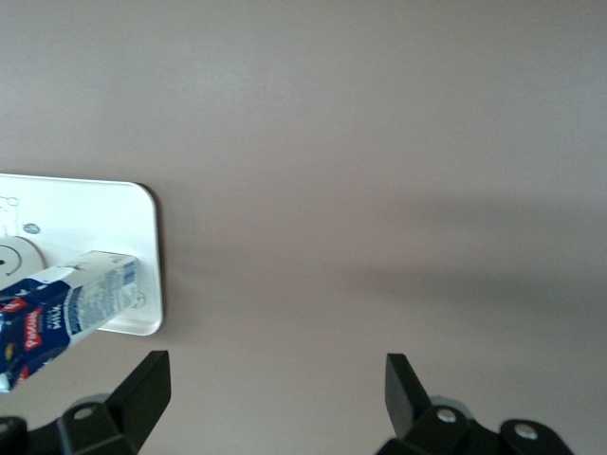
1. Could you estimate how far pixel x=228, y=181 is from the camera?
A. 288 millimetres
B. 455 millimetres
B
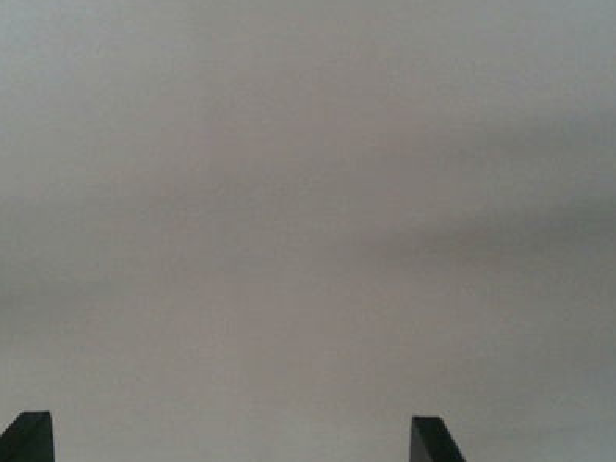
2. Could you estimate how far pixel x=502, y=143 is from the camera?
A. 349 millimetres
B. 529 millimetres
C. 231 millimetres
B
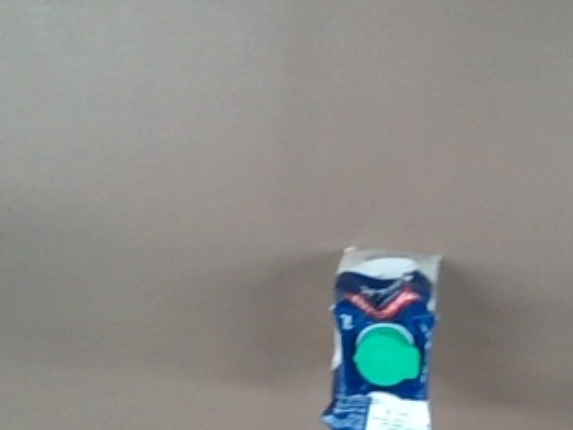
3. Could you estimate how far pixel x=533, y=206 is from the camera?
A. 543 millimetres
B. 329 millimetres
A
